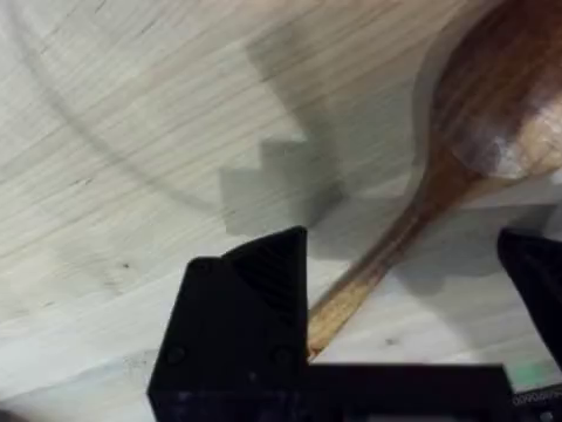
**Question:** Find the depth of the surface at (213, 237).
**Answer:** 216 mm

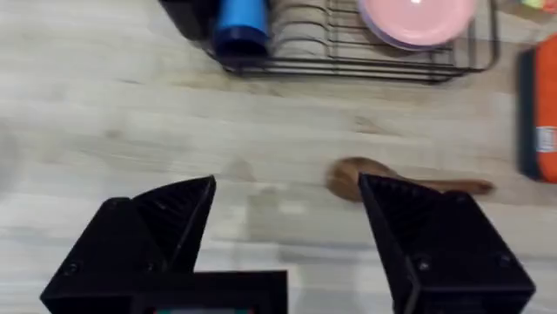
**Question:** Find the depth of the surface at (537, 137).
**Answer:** 478 mm

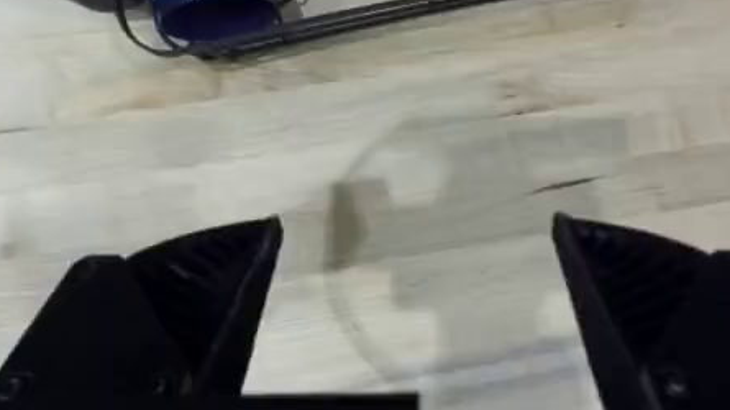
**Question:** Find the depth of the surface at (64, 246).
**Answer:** 446 mm

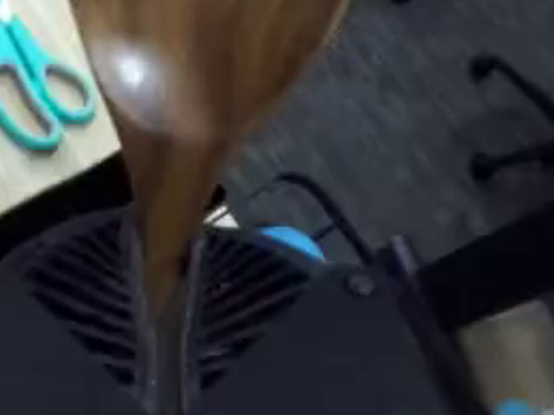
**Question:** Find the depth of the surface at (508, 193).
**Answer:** 2296 mm

